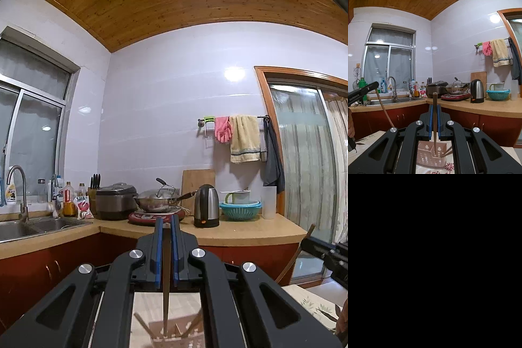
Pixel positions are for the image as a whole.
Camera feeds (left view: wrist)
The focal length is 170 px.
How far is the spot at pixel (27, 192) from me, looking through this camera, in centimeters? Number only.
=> 96.0
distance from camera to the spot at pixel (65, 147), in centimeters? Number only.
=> 123.3
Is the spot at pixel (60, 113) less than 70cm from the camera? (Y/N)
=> N
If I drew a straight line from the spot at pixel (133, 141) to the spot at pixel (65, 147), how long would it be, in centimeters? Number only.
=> 65.8
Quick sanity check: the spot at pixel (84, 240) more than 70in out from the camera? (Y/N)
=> N
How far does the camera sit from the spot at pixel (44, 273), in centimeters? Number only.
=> 45.4
